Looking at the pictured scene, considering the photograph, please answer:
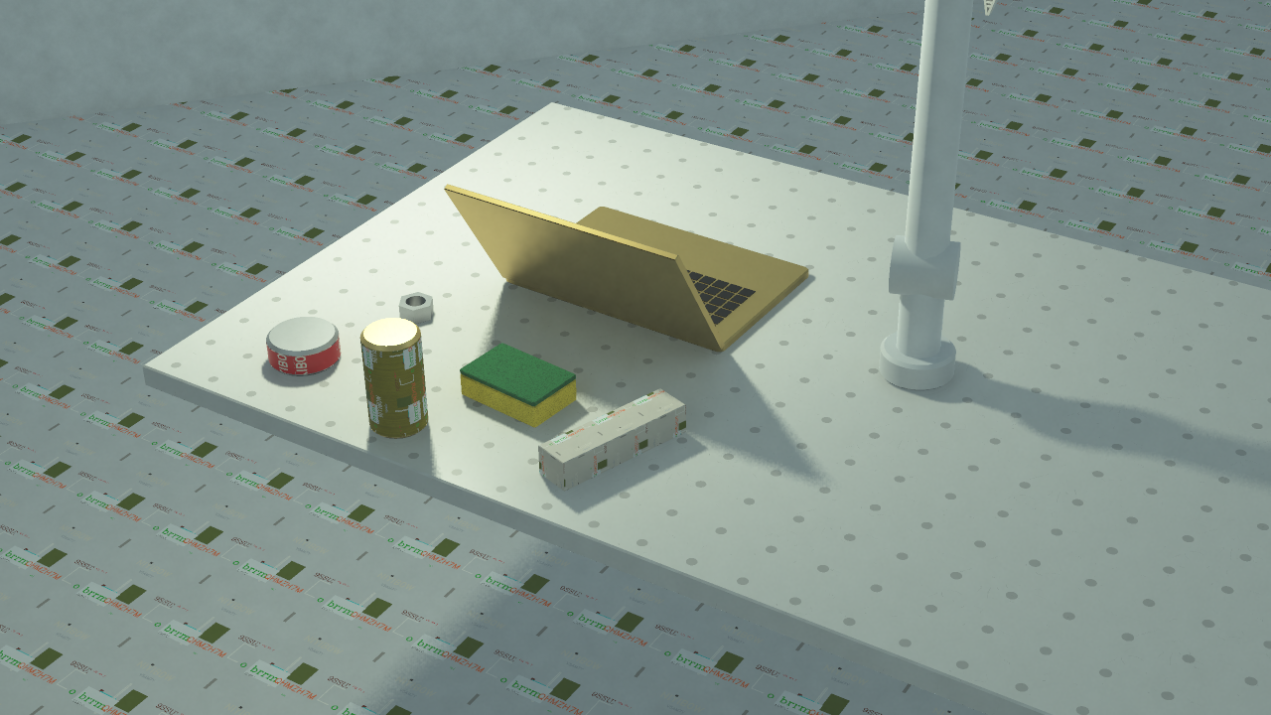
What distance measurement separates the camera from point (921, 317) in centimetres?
211.8

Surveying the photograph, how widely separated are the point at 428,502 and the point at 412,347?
56.06 inches

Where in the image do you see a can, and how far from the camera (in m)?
[303, 346], 2.187 m

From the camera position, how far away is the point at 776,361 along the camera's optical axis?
87.00 inches

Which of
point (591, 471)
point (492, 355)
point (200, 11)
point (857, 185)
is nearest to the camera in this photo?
point (591, 471)

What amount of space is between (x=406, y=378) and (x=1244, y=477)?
35.73 inches

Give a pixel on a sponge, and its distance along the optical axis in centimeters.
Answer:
[518,384], 211.2 centimeters

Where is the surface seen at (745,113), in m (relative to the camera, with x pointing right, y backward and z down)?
(0.281, -4.800, -0.623)

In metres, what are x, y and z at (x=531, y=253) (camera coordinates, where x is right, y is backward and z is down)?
(-0.124, -2.251, -0.124)

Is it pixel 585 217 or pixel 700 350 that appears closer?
pixel 700 350

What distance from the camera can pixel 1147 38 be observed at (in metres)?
5.176

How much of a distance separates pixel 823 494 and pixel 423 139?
2.886m

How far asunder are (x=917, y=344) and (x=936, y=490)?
21.2cm

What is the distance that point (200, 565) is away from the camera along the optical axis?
327.7cm

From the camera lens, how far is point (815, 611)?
1830 millimetres

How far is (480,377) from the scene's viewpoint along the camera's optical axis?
2.125 m

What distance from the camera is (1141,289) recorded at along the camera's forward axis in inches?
92.14

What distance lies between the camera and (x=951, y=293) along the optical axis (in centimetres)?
208.6

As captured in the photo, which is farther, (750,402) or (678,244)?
(678,244)
